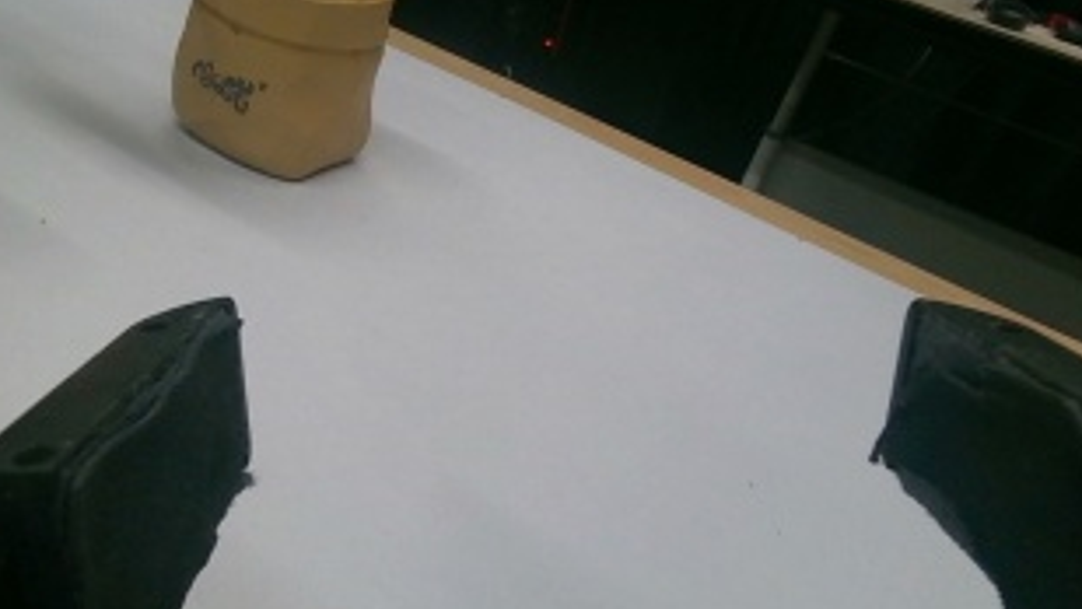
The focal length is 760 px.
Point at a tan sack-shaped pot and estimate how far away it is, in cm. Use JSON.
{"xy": [281, 71], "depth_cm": 29.3}
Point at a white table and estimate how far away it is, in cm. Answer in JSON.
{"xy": [548, 390], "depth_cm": 24.7}
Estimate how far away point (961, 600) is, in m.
0.215
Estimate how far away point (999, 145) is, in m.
1.502
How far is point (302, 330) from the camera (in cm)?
24.1
